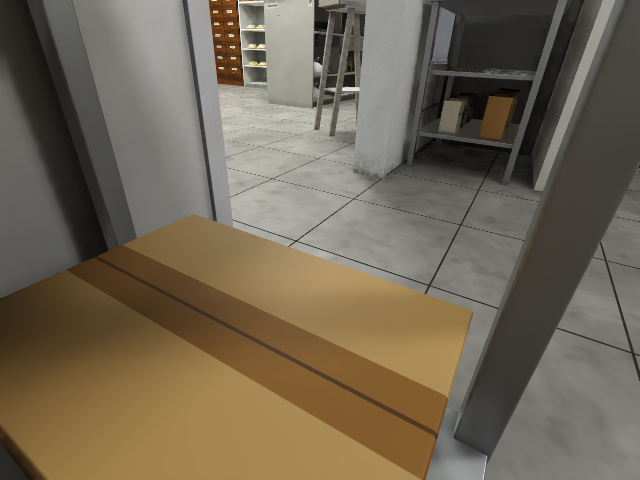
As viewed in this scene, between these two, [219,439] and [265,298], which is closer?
[219,439]

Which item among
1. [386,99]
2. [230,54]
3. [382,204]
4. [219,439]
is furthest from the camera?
[230,54]

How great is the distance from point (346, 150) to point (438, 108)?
0.788m

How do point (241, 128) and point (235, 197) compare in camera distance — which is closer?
point (235, 197)

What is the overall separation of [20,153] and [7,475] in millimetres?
379

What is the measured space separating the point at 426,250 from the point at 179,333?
1.001m

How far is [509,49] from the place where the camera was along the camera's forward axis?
2.071m

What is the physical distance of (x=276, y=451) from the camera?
15.7 centimetres

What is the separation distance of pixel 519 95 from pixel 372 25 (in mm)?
1245

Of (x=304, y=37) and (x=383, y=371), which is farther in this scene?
(x=304, y=37)

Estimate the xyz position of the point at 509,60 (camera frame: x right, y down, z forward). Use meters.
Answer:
(1.183, -1.121, 2.093)

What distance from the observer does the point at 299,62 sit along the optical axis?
358.4 cm

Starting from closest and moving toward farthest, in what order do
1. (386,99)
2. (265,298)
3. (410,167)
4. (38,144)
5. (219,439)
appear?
(219,439)
(265,298)
(38,144)
(386,99)
(410,167)

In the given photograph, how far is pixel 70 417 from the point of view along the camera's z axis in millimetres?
168

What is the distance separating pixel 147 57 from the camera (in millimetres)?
555

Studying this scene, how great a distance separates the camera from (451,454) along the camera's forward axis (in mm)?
312

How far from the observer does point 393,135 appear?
1.724 metres

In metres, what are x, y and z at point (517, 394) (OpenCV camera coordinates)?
(0.158, 0.124, 0.268)

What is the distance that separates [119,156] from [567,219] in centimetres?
61.5

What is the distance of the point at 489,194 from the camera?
1585mm

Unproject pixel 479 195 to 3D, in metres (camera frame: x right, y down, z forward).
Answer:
(0.747, -0.208, 1.569)

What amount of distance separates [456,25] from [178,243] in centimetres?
251.5

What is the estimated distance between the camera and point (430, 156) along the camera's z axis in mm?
2142
